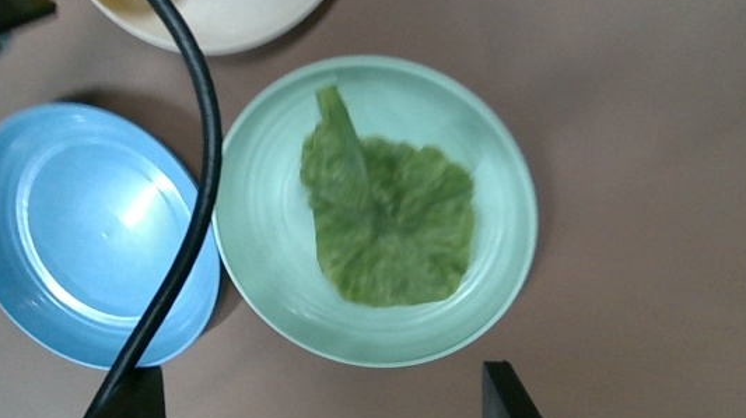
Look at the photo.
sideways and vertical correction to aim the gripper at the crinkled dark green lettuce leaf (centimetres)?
Right by 3.2 centimetres and up by 2.1 centimetres.
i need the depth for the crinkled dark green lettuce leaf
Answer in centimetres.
Approx. 32.5 centimetres.
